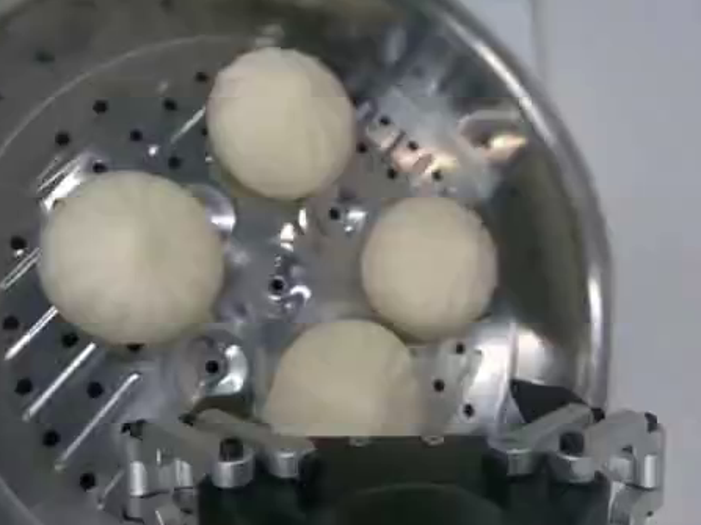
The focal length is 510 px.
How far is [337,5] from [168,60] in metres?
0.092

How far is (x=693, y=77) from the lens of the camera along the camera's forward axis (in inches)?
17.16

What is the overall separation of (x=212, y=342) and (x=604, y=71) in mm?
449

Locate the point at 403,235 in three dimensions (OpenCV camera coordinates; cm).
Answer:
(2.6, -1.3, 24.7)

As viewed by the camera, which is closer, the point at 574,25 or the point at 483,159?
the point at 483,159

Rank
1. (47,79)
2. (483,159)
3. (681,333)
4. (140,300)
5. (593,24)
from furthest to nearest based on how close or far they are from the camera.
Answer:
(593,24) → (681,333) → (483,159) → (47,79) → (140,300)

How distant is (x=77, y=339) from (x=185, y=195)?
0.080 meters

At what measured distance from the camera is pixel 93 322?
0.663 ft

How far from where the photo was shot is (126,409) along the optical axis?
0.224 meters

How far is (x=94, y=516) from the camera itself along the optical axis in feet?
0.682

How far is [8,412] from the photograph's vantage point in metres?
0.209

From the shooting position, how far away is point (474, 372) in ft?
0.905

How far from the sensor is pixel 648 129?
0.438 m

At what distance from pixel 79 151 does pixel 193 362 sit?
0.380ft

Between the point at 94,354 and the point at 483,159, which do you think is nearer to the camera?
the point at 94,354

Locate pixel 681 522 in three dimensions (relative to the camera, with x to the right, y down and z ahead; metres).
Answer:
(0.237, 0.186, 0.356)

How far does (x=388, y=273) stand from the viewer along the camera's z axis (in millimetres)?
243

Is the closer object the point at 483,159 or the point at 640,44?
the point at 483,159

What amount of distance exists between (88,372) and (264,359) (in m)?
0.076

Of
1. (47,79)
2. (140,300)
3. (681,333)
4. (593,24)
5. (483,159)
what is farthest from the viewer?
(593,24)

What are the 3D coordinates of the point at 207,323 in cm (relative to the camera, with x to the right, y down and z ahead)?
(-6.7, 2.9, 24.2)

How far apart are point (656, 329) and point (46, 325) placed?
1.403ft

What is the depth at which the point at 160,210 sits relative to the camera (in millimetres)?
208
